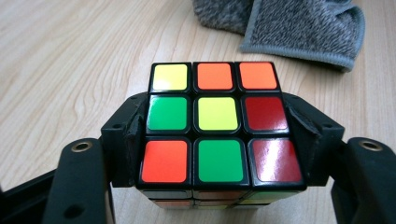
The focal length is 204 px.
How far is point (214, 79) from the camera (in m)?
0.097
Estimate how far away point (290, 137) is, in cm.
8.1
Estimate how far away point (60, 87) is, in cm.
16.3
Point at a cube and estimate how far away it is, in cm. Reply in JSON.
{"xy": [217, 114], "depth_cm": 8.7}
